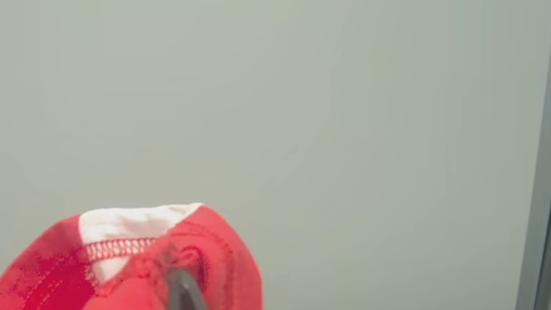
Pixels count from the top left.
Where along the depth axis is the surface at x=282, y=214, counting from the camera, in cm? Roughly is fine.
Looks like 71 cm.

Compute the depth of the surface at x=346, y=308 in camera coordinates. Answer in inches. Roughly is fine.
Roughly 29 in from the viewpoint.

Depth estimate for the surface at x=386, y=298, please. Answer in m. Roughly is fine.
It's about 0.74 m away.

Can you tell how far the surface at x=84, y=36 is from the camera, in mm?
It's 645 mm away.

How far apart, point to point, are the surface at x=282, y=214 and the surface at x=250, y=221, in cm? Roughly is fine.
Just about 5 cm.

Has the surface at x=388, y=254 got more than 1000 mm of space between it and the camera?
no

